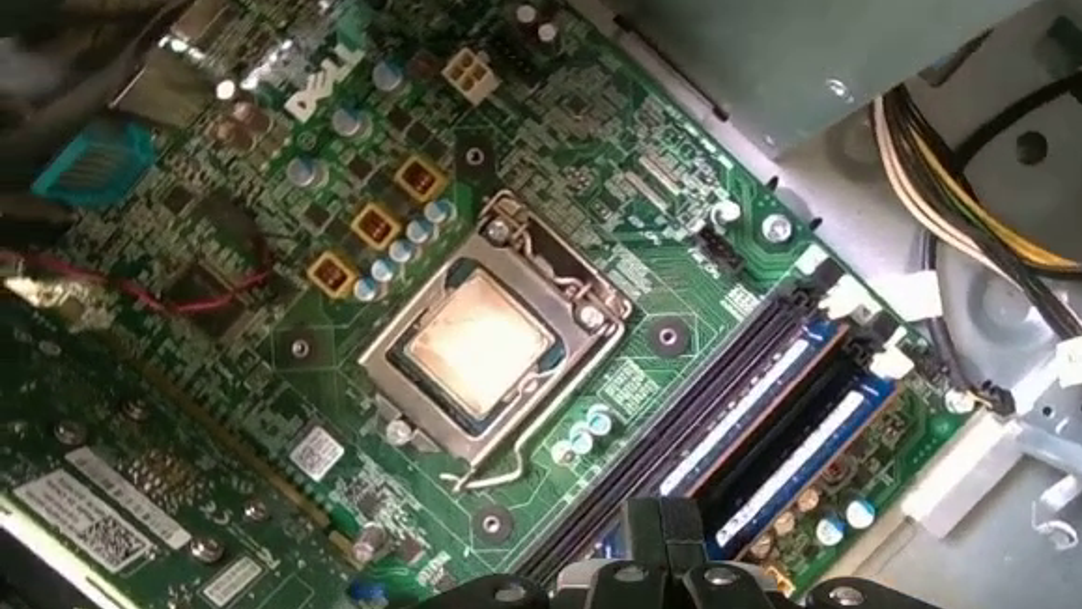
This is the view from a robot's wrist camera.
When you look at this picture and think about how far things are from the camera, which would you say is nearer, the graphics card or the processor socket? the graphics card
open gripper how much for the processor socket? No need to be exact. approximately 0.07 meters
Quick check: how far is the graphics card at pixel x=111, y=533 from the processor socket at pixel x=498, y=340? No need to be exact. approximately 0.10 meters
